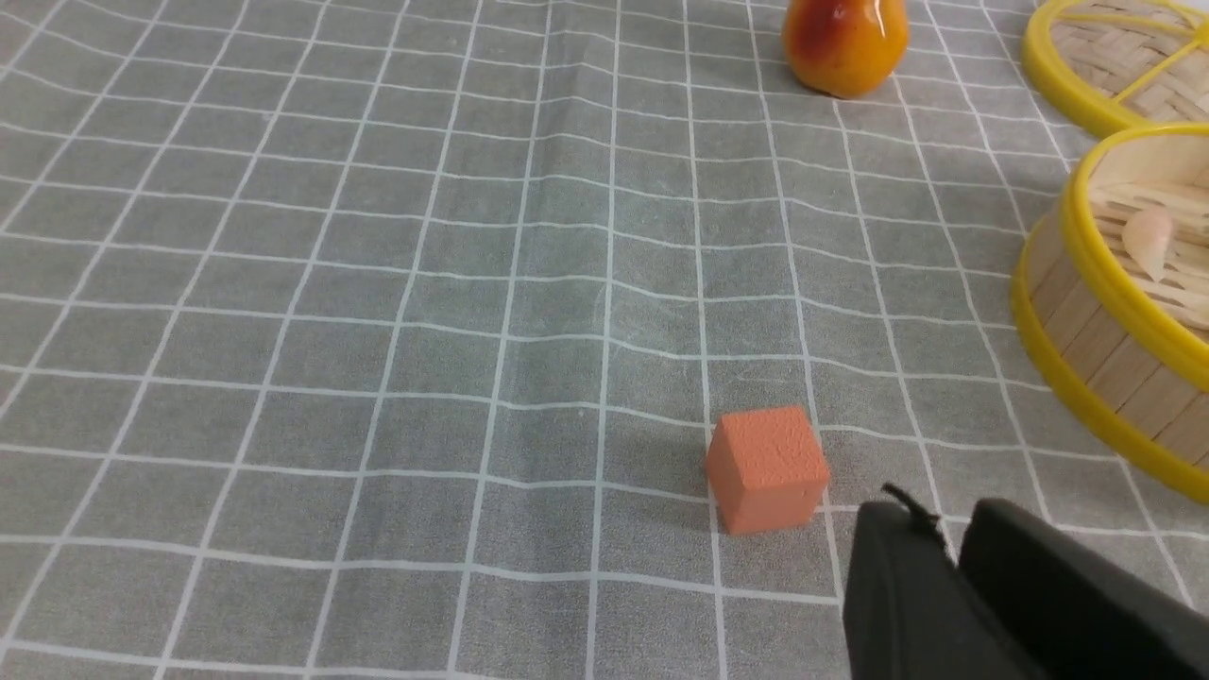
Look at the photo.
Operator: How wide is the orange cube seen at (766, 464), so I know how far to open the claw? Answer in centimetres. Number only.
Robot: 5
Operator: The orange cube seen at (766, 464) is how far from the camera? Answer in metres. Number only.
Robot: 0.32
